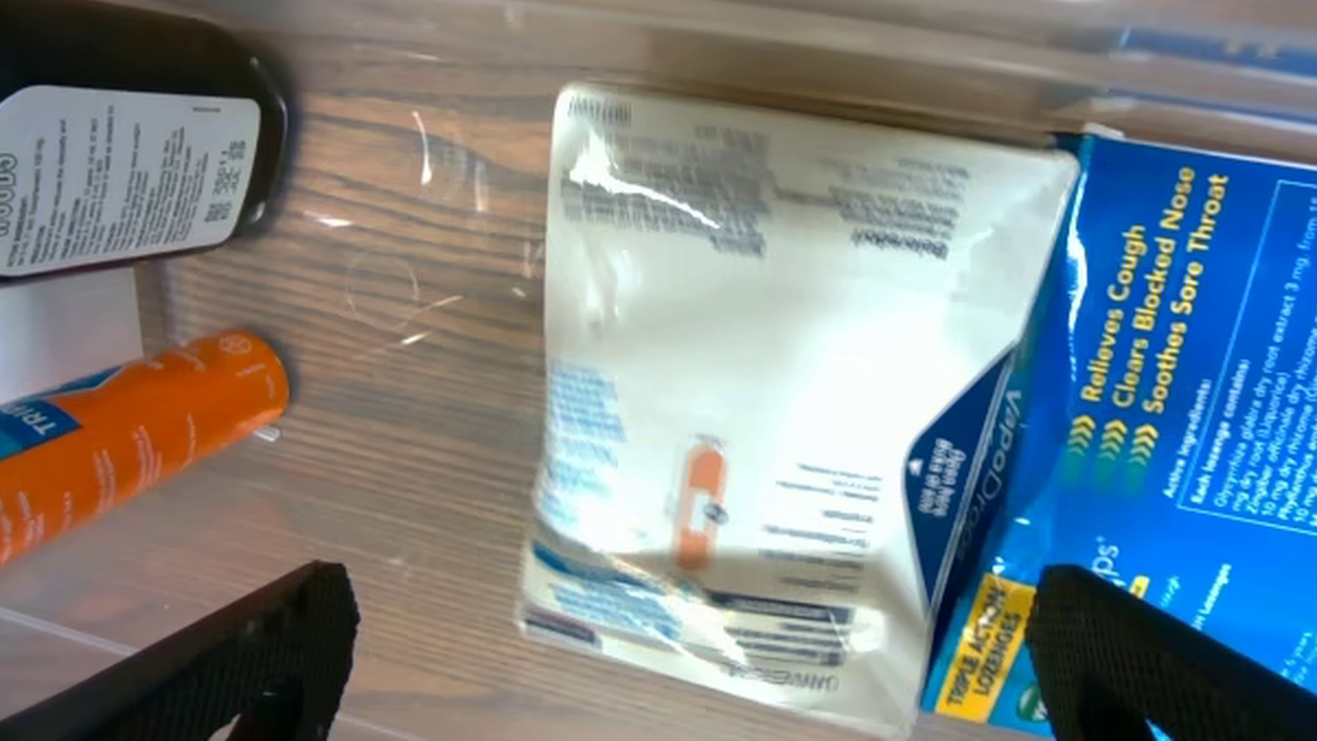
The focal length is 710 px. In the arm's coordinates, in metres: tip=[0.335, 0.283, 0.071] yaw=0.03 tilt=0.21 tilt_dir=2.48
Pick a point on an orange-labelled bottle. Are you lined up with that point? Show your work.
Orange-labelled bottle: at (97, 437)
Where the gripper would land: (714, 478)
Error right in the picture ≈ -0.126 m
Error up in the picture ≈ 0.001 m
Picture right, in the arm's axes = (cos(yaw), sin(yaw)) = (cos(0.03), sin(0.03)) = (1.000, 0.030)
Picture up, in the arm's axes = (-sin(yaw), cos(yaw)) = (-0.030, 1.000)
Move = error right · picture right + error up · picture up = -0.126 · (1.000, 0.030) + 0.001 · (-0.030, 1.000) = (-0.126, -0.003) m
Goal = tip + move = (0.335, 0.283) + (-0.126, -0.003) = (0.209, 0.280) m
Length of the move = √((-0.126)² + (-0.003)²) = 0.126 m
Lined up (within 0.02 m)? 0.126 ≥ 0.02, so no
